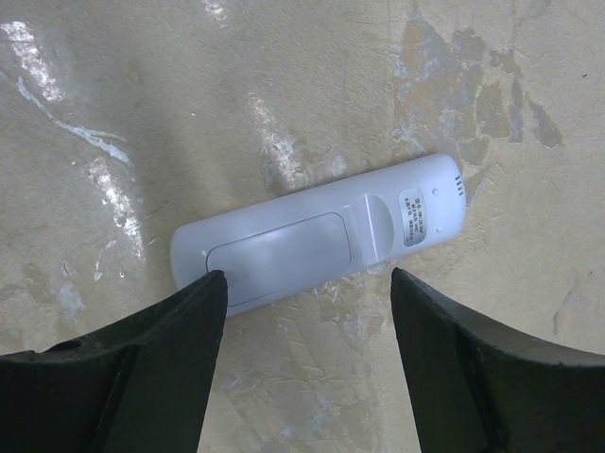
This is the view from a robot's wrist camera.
Input: Forward gap along the gripper's pointing direction between gripper tips and the remote control near (321,236)?
Output: 0.8 inches forward.
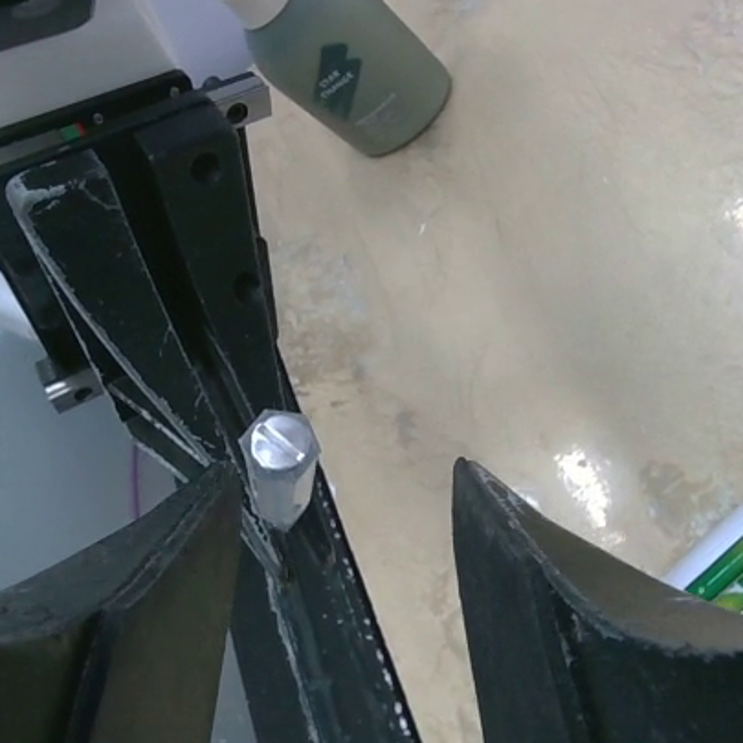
Input: Forward gap along the gripper's pointing direction between gripper tips and the dark green pump bottle near (345,65)?
Output: 13.7 inches forward.
